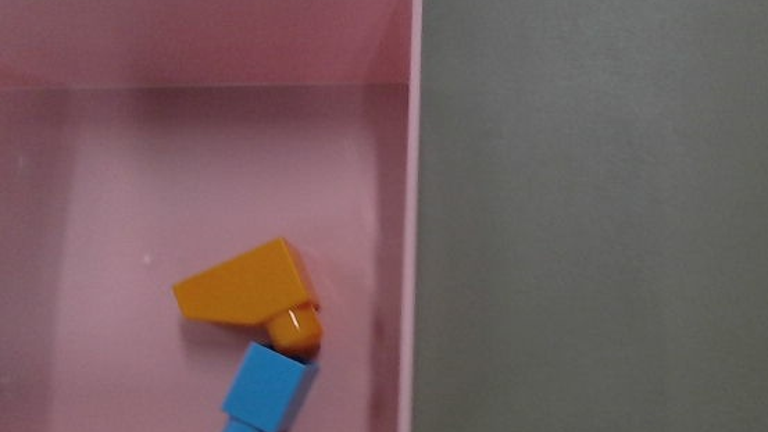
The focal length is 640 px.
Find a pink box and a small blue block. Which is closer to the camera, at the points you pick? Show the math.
Pink box: pixel (199, 111), depth ≈ 38.7 cm
Small blue block: pixel (267, 393), depth ≈ 32.5 cm
Compare the depths: 32.5 < 38.7
Answer: small blue block
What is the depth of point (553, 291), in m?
0.360
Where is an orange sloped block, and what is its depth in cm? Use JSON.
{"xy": [260, 288], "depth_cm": 33.4}
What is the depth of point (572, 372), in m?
0.352
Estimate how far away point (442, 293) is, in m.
0.362
